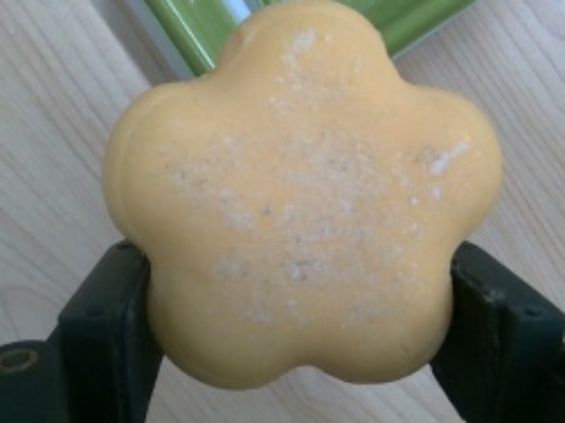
To bring the green soap dish @ [187, 12] to the middle of the view, should the image content be dragged right or left?
Right
If the green soap dish @ [187, 12] gets towed away from the middle of the image, which side goes first, right or left?
Left
